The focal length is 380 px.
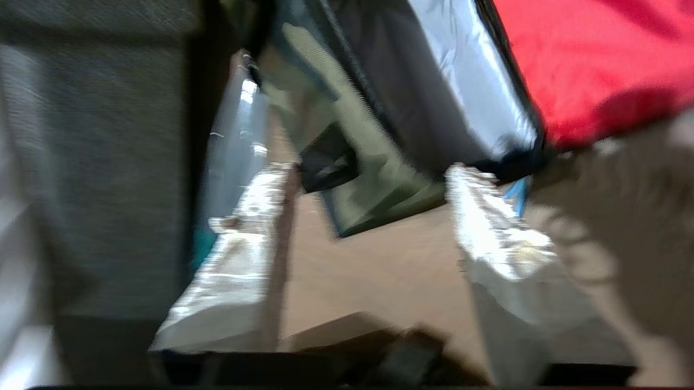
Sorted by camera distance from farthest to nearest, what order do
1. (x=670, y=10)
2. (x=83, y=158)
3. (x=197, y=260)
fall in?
(x=197, y=260) > (x=83, y=158) > (x=670, y=10)

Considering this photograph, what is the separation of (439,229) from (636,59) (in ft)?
0.922

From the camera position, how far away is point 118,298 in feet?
1.782

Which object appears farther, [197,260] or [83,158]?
[197,260]

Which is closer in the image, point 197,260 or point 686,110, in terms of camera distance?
point 686,110

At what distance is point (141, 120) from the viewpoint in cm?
50.3

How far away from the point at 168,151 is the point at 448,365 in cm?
51.1

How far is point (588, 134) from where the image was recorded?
385mm

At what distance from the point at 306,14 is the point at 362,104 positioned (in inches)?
3.31

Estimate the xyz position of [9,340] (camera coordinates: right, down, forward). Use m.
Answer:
(-0.405, 0.175, 0.433)

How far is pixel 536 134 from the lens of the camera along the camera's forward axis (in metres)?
0.382

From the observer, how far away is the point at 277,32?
1.053 ft

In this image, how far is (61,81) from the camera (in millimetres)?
415

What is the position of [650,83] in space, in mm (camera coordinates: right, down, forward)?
(286, -105, 354)

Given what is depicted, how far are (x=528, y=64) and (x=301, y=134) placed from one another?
25.2cm

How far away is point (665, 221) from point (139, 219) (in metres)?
0.652

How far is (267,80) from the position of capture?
0.365 m

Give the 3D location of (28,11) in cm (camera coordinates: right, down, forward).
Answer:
(-30.6, -17.7, 35.1)

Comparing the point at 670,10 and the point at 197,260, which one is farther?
the point at 197,260

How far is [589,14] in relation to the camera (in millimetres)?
363

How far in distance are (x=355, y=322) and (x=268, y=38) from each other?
1.511 ft

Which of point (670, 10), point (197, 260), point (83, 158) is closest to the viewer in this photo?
point (670, 10)

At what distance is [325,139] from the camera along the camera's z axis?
0.322 m
